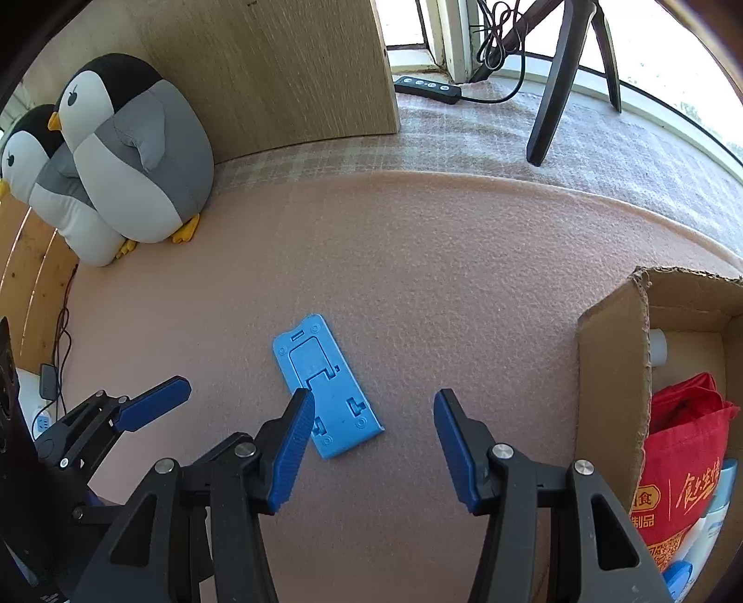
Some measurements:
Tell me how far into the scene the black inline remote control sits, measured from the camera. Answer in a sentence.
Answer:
The estimated depth of the black inline remote control from the camera is 19.4 centimeters.
